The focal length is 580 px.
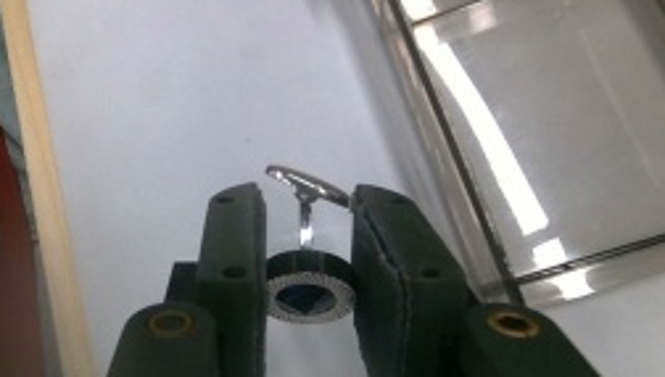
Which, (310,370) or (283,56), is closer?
(310,370)

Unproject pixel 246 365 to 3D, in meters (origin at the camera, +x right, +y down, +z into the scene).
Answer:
(-0.011, 0.023, 0.073)

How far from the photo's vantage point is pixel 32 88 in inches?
6.43

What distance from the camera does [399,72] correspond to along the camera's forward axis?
0.157 metres

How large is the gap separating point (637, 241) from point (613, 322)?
20mm

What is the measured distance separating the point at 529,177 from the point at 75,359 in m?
0.124

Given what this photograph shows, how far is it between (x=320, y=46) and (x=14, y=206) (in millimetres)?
184

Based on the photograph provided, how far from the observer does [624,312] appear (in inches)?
5.45

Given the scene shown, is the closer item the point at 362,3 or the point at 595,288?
the point at 595,288

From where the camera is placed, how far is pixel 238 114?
157mm

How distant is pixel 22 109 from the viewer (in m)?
0.162

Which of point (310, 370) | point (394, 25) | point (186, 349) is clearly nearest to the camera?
point (186, 349)

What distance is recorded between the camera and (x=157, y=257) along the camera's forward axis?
147 mm

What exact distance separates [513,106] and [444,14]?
0.031 m

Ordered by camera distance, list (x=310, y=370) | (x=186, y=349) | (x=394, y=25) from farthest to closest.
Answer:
(x=394, y=25) > (x=310, y=370) > (x=186, y=349)

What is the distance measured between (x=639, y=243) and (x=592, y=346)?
0.085 ft

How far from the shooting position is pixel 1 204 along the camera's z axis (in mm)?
255

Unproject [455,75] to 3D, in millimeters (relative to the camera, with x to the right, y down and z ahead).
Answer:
(31, -29, 155)

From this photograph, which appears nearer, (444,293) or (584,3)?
(444,293)

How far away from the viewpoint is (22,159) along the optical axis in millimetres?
268

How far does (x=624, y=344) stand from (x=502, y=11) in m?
0.087

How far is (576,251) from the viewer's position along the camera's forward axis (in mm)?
141

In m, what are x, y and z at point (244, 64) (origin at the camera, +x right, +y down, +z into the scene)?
(-0.025, -0.035, 0.160)
